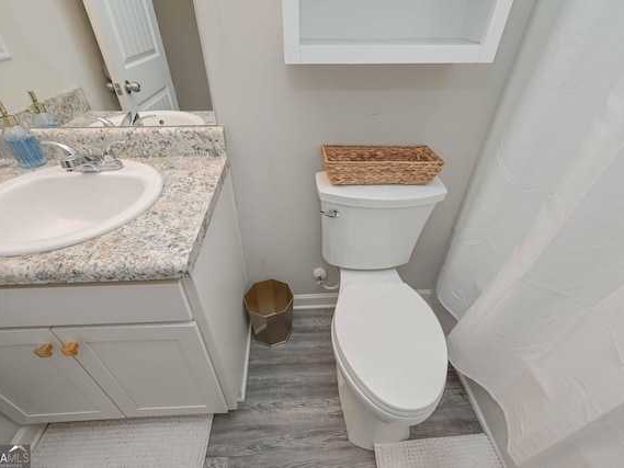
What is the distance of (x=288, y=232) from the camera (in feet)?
4.09

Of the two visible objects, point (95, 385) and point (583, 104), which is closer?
point (583, 104)

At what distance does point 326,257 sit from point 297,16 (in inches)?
30.9

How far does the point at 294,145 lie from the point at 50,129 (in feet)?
2.60

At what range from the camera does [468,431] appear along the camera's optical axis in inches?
43.8

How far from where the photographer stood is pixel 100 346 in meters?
0.74

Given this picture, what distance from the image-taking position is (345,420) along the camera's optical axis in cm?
110

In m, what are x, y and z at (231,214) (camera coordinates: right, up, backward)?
(-0.30, 0.08, -1.10)

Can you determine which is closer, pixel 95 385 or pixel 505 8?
pixel 505 8

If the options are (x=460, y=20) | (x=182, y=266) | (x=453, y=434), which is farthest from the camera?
(x=453, y=434)

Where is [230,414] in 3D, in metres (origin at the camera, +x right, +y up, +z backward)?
(-0.32, -0.71, -1.13)

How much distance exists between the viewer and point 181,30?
83 centimetres

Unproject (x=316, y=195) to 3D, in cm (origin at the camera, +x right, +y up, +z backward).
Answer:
(2, 15, -114)

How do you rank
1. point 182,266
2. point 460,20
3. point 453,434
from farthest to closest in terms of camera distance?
1. point 453,434
2. point 460,20
3. point 182,266

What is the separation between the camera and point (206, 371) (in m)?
0.83

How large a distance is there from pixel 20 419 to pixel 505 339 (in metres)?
1.59

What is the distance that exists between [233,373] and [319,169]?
80cm

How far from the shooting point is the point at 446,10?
829mm

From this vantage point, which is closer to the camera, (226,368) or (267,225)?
(226,368)

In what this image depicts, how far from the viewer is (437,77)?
2.94ft

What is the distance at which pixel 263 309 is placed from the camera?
4.64 ft

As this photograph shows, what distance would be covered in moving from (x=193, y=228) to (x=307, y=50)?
20.3 inches

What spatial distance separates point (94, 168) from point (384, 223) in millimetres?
931
